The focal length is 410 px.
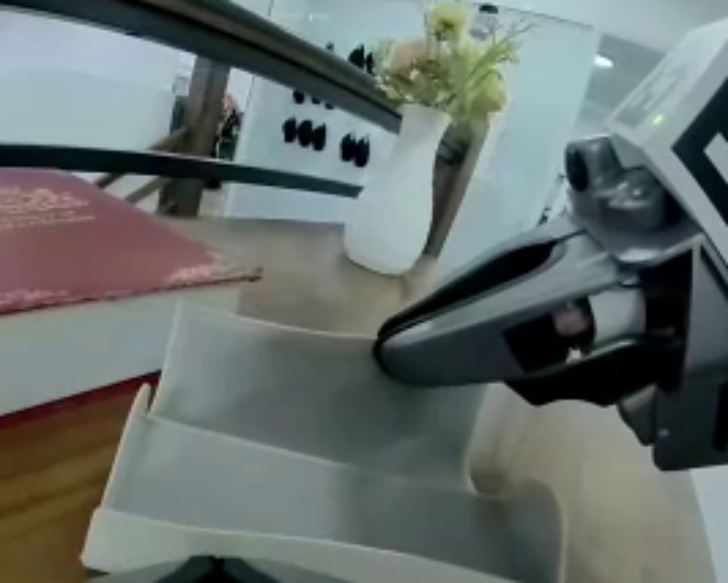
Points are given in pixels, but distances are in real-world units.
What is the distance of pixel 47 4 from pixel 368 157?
11.631ft

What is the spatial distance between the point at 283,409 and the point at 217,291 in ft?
0.223

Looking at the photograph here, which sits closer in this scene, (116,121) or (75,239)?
(75,239)

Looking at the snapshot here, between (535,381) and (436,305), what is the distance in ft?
0.185

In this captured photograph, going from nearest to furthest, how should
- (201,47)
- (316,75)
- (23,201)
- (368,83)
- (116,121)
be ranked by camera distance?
(23,201), (201,47), (316,75), (368,83), (116,121)

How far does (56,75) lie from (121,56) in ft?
4.303

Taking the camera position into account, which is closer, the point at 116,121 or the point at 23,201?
the point at 23,201

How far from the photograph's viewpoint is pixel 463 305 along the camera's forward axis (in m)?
0.179

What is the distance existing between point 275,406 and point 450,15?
467mm

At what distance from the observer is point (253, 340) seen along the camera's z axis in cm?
16.4

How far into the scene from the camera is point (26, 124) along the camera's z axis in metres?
1.391

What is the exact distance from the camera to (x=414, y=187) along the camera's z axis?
52.3 centimetres

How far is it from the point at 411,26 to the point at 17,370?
4.034 m

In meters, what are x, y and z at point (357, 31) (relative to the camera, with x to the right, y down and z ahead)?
(0.063, -2.321, 3.618)

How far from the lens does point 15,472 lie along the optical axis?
0.315 ft

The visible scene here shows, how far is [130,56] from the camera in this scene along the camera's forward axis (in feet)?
8.095

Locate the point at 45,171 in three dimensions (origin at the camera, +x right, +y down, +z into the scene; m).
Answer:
(-0.265, -0.120, 0.288)

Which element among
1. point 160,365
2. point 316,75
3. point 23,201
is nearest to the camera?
point 160,365

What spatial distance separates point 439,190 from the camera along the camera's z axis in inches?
59.40

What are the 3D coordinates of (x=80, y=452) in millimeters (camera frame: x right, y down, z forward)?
(-101, 58, 119)

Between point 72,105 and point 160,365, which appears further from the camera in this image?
point 72,105

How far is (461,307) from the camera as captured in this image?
0.177 metres

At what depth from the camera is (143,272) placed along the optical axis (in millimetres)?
168
